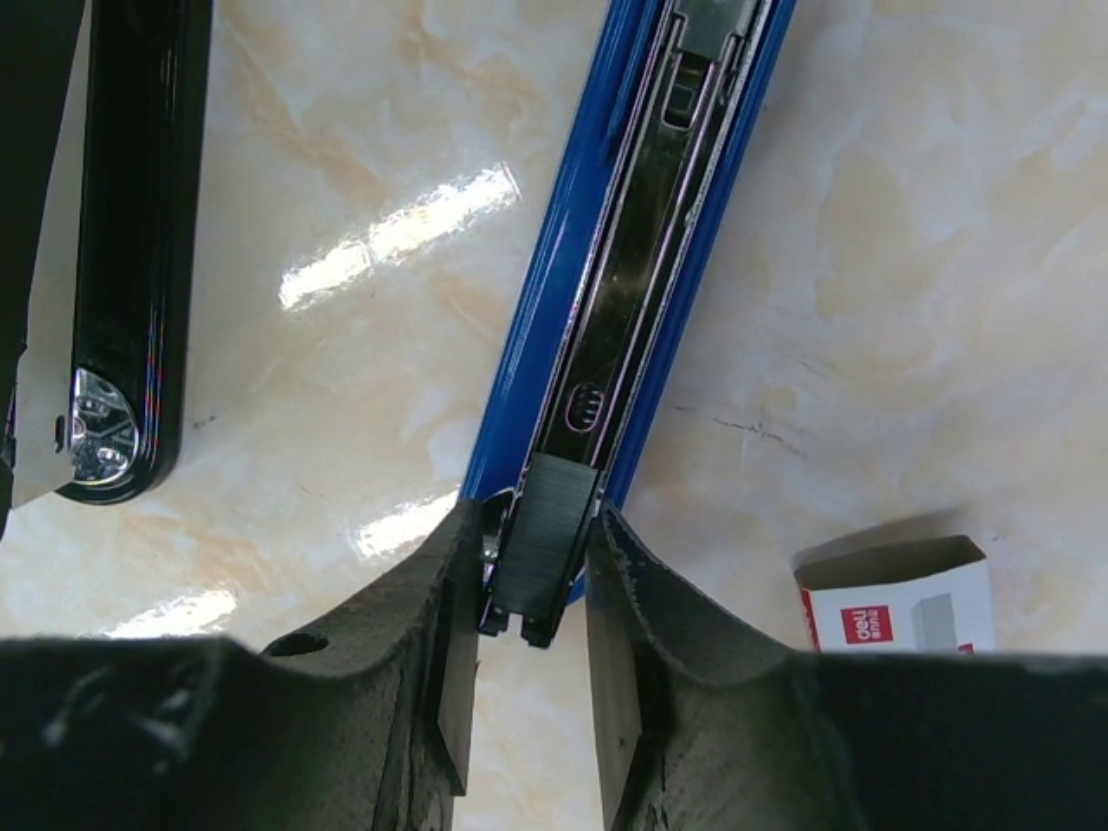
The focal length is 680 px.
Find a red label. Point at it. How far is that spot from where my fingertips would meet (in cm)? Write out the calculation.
Where the fingertips would meet: at (536, 513), depth: about 14.9 cm
Red label: at (868, 624), depth: about 15.2 cm
Forward = object depth - fingertip depth = 15.2 - 14.9 = 0.3 cm
Right of the fingertips: about 7.5 cm
Down from the fingertips: about 2.6 cm
Straight-line distance = sqrt(forward^2 + right^2 + down^2) = sqrt(0.3^2 + 7.5^2 + 2.6^2) = 7.9 cm
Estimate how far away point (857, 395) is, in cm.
15.0
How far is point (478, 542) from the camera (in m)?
0.125
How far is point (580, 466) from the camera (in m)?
0.128
